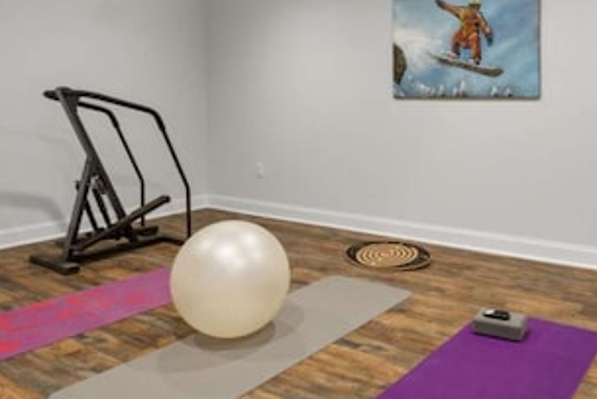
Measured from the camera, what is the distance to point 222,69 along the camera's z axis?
19.7 feet

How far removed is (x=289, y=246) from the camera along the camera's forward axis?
15.1 feet

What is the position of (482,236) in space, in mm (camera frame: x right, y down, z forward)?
(1452, 292, 4224)

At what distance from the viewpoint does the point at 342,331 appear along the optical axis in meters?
2.93

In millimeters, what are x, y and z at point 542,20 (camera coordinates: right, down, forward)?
(1786, -1297, 3636)

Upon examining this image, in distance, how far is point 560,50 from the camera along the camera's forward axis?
3.59 meters

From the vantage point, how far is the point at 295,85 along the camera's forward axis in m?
5.34

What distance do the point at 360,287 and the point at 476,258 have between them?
108 cm

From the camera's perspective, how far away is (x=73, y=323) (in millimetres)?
3284

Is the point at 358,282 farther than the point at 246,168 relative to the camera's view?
No

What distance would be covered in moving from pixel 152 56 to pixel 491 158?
353 centimetres

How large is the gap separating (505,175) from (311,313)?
74.5 inches

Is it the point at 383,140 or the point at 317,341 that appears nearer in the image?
the point at 317,341

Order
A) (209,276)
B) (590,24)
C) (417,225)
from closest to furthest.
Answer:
(209,276), (590,24), (417,225)

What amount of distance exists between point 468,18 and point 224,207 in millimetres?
3369

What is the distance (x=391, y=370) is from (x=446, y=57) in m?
2.64

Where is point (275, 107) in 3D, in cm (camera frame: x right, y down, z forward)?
(-20, -94, 555)

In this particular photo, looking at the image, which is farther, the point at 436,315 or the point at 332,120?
the point at 332,120

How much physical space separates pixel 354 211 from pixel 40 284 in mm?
2410

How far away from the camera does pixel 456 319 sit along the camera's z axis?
2993 millimetres

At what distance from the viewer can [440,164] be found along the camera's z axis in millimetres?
4412

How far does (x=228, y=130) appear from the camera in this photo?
6069 mm

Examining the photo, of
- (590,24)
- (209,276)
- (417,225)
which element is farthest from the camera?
(417,225)
